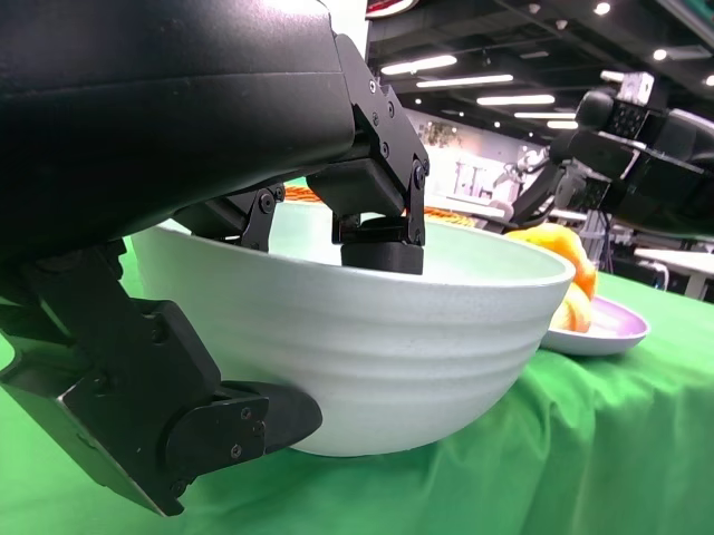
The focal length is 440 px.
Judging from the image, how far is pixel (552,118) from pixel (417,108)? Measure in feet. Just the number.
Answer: 6.4
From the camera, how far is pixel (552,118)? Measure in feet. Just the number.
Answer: 20.2
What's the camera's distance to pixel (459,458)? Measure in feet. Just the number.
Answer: 0.7
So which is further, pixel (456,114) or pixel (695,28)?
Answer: pixel (456,114)
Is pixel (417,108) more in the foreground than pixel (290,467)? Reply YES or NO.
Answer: NO
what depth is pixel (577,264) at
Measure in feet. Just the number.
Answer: 1.4
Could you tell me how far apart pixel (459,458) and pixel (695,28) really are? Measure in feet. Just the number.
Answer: 20.0
